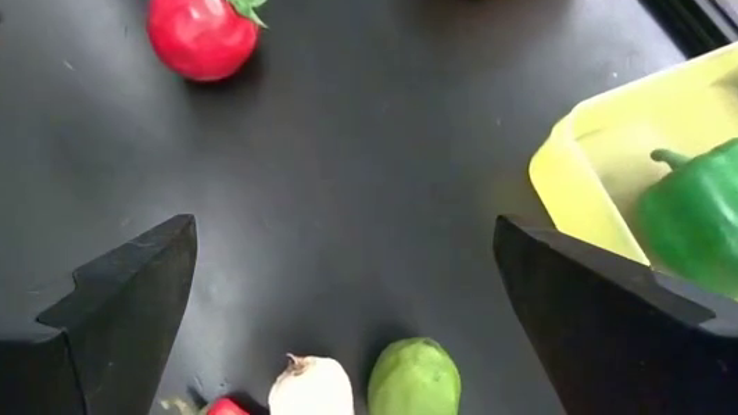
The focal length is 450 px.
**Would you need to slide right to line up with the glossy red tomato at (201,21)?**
no

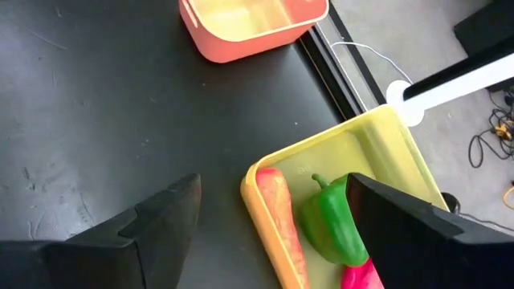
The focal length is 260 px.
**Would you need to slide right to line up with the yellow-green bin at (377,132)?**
yes

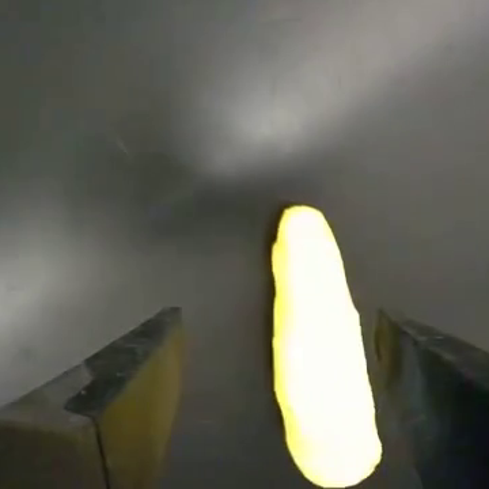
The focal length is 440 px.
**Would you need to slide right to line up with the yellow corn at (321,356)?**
yes

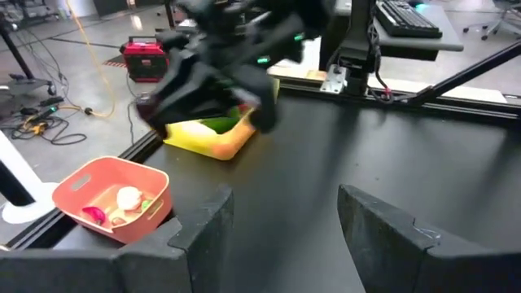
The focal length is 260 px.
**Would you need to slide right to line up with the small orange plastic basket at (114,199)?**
no

